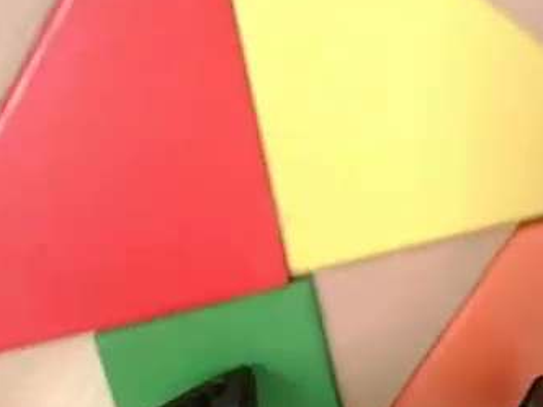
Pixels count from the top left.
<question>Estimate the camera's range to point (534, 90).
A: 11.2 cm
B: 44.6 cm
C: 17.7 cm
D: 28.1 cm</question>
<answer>A</answer>
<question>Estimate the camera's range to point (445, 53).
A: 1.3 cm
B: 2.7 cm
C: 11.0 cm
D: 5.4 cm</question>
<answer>C</answer>
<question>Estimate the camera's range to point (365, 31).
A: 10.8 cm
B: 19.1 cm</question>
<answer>A</answer>
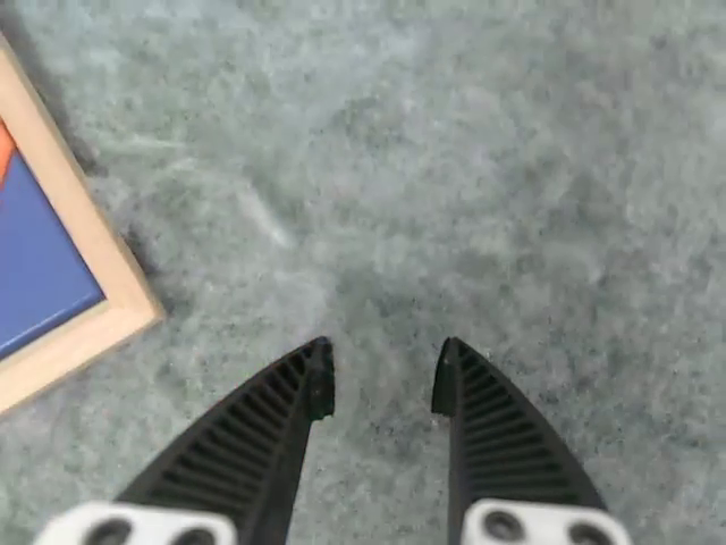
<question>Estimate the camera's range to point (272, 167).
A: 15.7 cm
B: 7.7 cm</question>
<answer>A</answer>
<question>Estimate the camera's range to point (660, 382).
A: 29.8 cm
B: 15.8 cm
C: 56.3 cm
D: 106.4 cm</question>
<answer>B</answer>
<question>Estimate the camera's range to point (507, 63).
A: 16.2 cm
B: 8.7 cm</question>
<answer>A</answer>
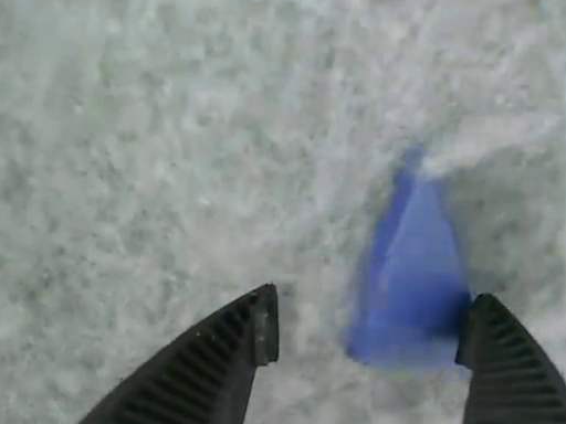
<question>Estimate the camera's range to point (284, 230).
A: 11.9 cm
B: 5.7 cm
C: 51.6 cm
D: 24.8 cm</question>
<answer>A</answer>
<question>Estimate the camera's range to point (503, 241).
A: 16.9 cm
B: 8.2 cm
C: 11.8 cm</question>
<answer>C</answer>
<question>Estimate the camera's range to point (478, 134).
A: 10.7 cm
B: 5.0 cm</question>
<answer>A</answer>
